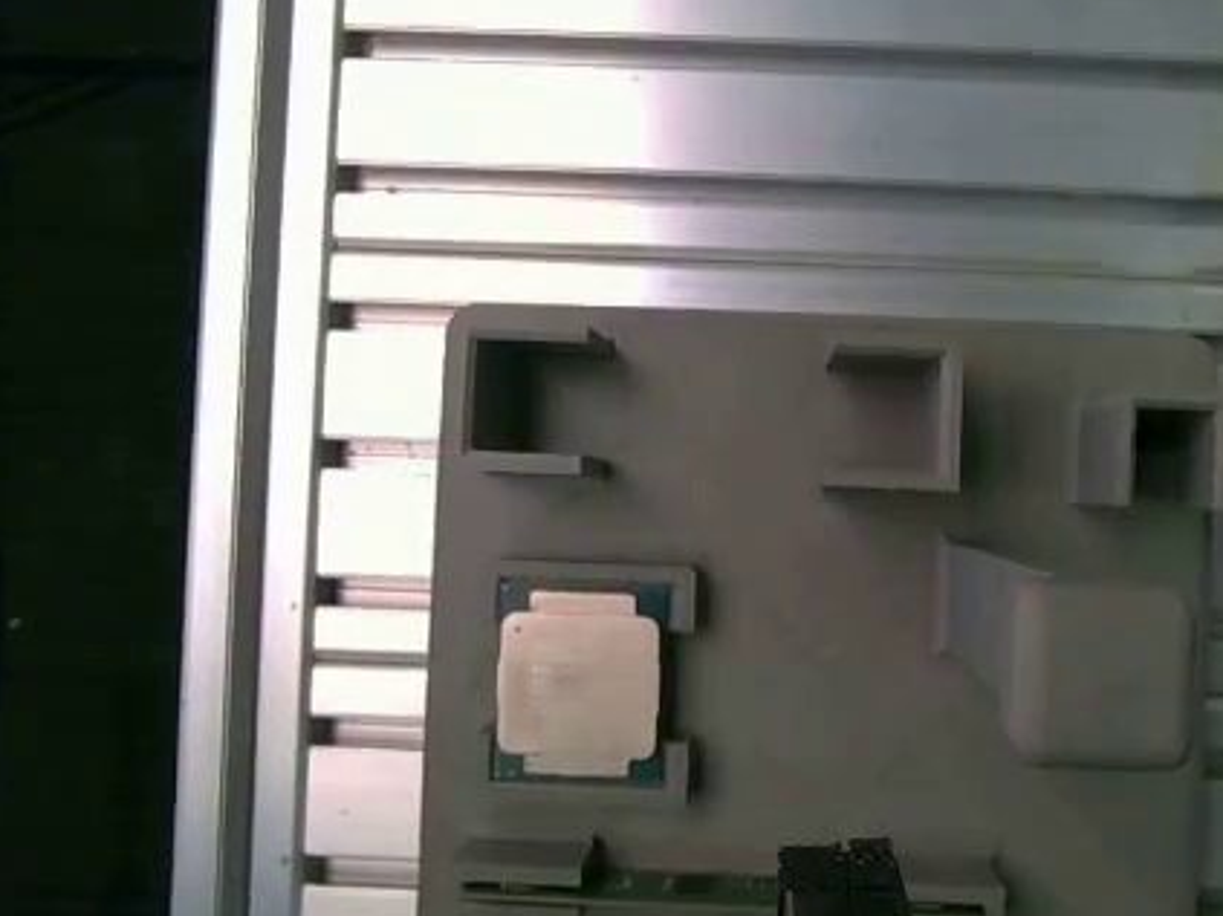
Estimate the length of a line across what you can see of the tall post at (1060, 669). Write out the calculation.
Physical size ≈ 2.9 cm
Opposite edges: (1055, 765), (1066, 580)
Size in pixels = √((1066 − 1055)² + (765 − 580)²) = 185 px
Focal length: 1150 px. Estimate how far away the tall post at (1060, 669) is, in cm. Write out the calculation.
Distance = focal length × physical size ÷ size in pixels = 1150 × 2.9 ÷ 185 = 18.0 cm
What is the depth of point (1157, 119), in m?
0.33
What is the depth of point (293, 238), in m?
0.33
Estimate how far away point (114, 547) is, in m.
1.18
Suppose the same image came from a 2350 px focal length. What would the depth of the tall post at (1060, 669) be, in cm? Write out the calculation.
Distance = focal length × physical size ÷ size in pixels = 2350 × 2.9 ÷ 185 = 36.8 cm
